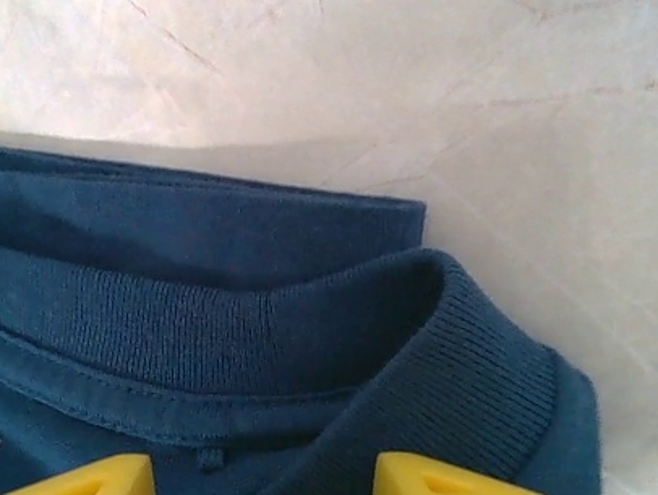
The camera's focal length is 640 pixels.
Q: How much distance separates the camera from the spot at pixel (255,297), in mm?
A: 111 mm
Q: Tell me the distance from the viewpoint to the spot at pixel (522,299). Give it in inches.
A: 4 in
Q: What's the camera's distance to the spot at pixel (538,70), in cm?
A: 11 cm
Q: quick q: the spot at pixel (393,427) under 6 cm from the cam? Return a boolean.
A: False
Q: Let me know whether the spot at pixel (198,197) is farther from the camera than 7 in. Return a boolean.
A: False
